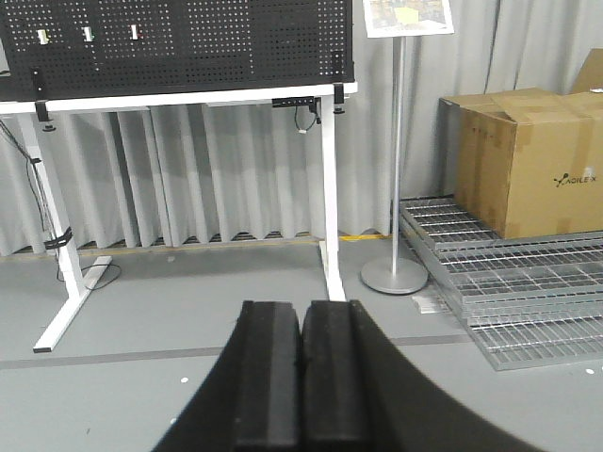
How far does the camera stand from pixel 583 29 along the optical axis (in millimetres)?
2041

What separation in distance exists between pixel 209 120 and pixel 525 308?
56.96 inches

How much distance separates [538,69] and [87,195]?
2183mm

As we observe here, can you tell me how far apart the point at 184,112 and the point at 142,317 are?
88.2 cm

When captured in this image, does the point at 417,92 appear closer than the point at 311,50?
No

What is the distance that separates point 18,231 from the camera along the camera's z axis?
2.278 meters

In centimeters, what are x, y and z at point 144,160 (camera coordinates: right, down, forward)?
(-70.5, -23.0, 213.2)

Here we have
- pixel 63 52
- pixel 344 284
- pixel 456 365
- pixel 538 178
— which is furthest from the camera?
pixel 344 284

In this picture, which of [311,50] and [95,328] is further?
[95,328]

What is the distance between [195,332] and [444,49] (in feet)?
5.349

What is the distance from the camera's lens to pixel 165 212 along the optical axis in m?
2.202

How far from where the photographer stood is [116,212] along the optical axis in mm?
2258

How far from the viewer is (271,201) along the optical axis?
2267 millimetres

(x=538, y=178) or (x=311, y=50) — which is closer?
(x=311, y=50)

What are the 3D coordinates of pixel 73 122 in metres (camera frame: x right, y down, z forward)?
(-0.993, -0.387, 2.065)

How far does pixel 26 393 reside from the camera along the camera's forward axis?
4.744 feet

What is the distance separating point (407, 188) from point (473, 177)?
1.641ft

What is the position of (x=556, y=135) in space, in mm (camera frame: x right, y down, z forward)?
(902, -268, 1658)

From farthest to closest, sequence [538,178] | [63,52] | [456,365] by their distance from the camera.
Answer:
1. [538,178]
2. [456,365]
3. [63,52]

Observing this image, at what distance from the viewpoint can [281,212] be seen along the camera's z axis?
2257mm

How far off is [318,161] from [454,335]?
971 mm

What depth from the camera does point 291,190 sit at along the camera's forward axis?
88.19 inches

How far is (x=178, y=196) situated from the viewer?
2.211m
